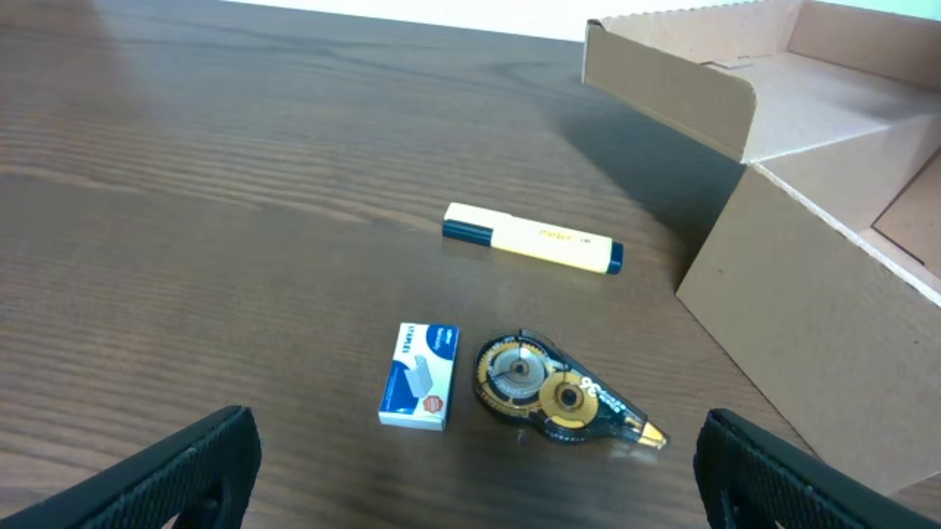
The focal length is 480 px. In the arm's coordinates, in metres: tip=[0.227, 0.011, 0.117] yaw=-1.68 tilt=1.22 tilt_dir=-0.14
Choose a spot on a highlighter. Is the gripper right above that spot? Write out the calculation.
Highlighter: pixel (577, 249)
Spot straight below the gripper: below the picture
Offset right in the picture ≈ 0.073 m
Offset up in the picture ≈ 0.175 m
Picture right, in the arm's axes = (cos(yaw), sin(yaw)) = (cos(-1.68), sin(-1.68)) = (-0.109, -0.994)
Picture up, in the arm's axes = (-sin(yaw), cos(yaw)) = (0.994, -0.109)
Move = offset right × picture right + offset up × picture up = 0.073 × (-0.109, -0.994) + 0.175 × (0.994, -0.109) = (0.166, -0.092) m
Goal = tip + move = (0.227, 0.011) + (0.166, -0.092) = (0.393, -0.081) m
Distance to move = √(0.166² + (-0.092)²) = 0.190 m
Lined up (within 0.02 m)? 0.190 ≥ 0.02, so no
